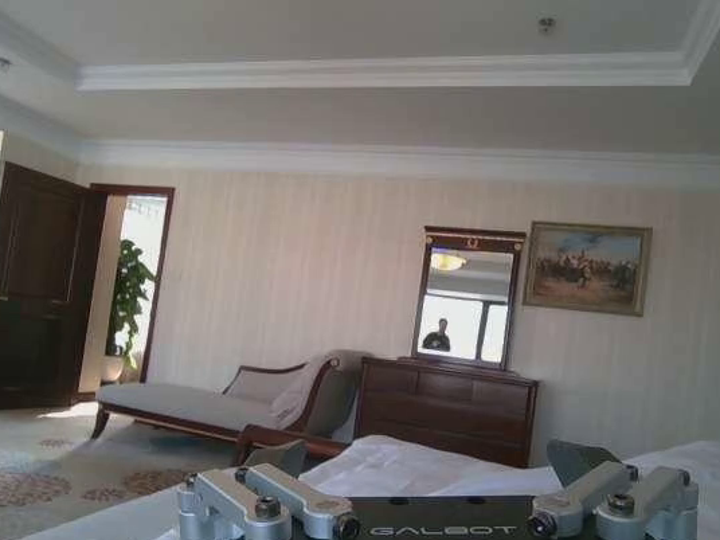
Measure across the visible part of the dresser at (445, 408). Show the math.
Real span ≈ 113.5 cm
Edges: (359, 397), (532, 421)
Span in the image = √((532 − 359)² + (421 − 397)²) = 175 px
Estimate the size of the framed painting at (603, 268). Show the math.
Real span ≈ 78.8 cm
Edges: (529, 261), (646, 272)
Span in the image = √((646 − 529)² + (272 − 261)²) = 118 px
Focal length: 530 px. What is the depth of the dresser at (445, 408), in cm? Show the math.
Depth = focal length × real span ÷ span in the image = 530 × 113.5 ÷ 175 = 343.7 cm
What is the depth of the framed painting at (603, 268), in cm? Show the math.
Depth = focal length × real span ÷ span in the image = 530 × 78.8 ÷ 118 = 353.9 cm
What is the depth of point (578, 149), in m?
3.67
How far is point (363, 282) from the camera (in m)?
4.13
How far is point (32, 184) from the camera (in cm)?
438.1
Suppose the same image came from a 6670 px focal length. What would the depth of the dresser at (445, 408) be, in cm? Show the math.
Depth = focal length × real span ÷ span in the image = 6670 × 113.5 ÷ 175 = 4326.0 cm
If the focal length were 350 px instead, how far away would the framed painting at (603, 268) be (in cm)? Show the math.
Depth = focal length × real span ÷ span in the image = 350 × 78.8 ÷ 118 = 233.7 cm
